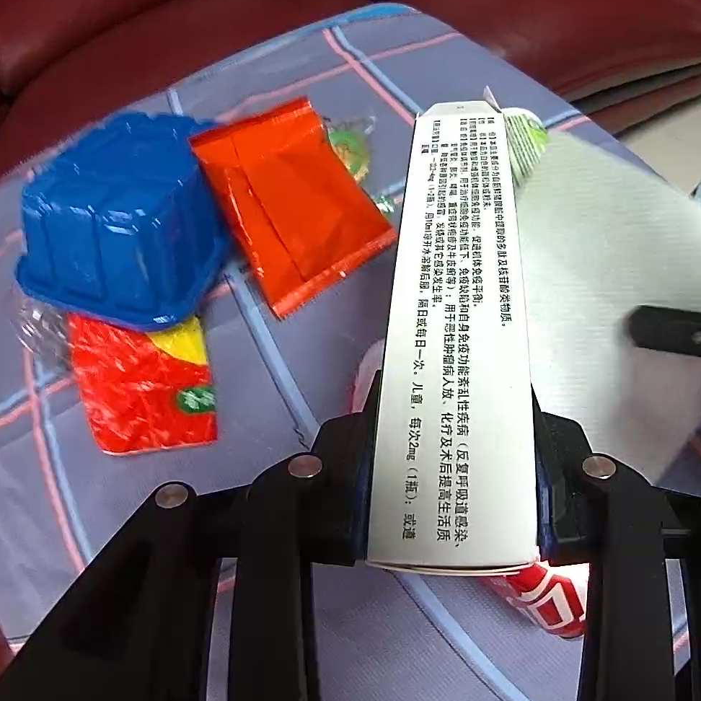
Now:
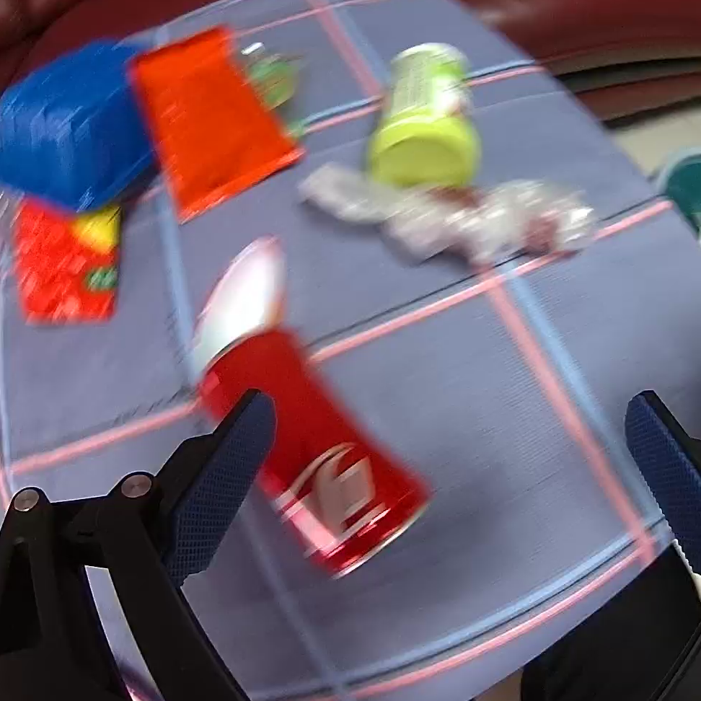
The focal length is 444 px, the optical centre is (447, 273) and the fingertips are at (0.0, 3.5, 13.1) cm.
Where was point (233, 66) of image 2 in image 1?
[325, 142]
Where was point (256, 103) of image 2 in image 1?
[351, 180]
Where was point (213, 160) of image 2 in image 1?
[307, 248]
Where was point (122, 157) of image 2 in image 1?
[194, 252]
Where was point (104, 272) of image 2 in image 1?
[201, 390]
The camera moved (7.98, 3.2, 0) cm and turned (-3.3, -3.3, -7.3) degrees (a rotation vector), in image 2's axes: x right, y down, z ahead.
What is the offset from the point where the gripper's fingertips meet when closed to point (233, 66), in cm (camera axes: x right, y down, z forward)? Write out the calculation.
Match in image 1: (325, 142)
Lens distortion: too large to triangulate
Depth by eye ~ 20.7 cm
Right of the camera ~ -11.9 cm
Down from the camera ~ -11.5 cm
From the fingertips = (right, down, depth) - fingertips = (-11.9, -11.5, 20.7) - (0.0, 3.5, 13.1) = (-11.9, -15.0, 7.6) cm
Between the fingers? no
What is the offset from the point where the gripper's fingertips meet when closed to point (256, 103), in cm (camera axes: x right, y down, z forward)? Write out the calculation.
Match in image 1: (351, 180)
Lens distortion: too large to triangulate
Depth by eye ~ 22.7 cm
Right of the camera ~ -11.1 cm
Down from the camera ~ -9.9 cm
From the fingertips = (right, down, depth) - fingertips = (-11.1, -9.9, 22.7) - (0.0, 3.5, 13.1) = (-11.1, -13.4, 9.6) cm
Between the fingers? no
